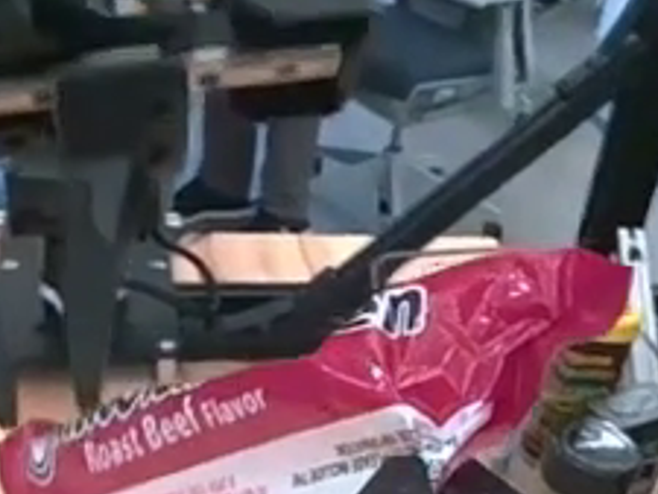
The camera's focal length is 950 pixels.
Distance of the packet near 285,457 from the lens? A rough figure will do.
Approximately 11 centimeters.
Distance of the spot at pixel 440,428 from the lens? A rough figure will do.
Approximately 11 centimeters.
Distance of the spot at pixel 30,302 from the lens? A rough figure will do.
Approximately 62 centimeters.
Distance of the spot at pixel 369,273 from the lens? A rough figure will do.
Approximately 66 centimeters.
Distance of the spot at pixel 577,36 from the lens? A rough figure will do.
Approximately 361 centimeters.
